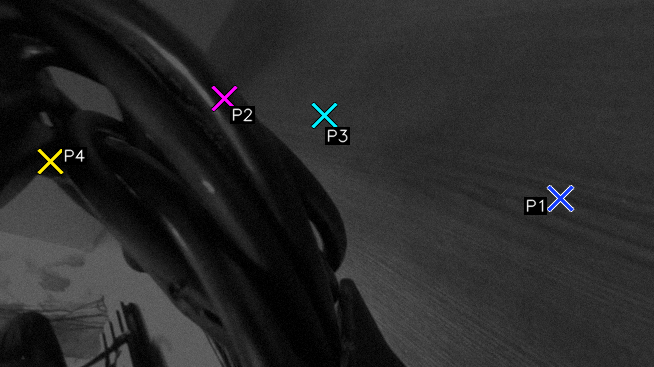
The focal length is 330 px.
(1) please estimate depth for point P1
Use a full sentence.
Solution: The depth of point P1 is 0.200 meters.
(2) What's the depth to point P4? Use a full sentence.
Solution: The camera sees point P4 at a depth of 0.069 meters.
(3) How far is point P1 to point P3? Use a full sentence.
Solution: As the crow flies, point P1 to point P3 is 0.255 meters.
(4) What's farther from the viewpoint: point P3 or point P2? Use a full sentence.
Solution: Of the pair point P3 and point P2, the one farther out is point P3.
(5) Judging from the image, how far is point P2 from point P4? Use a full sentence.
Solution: Point P2 and point P4 are 0.040 meters apart.
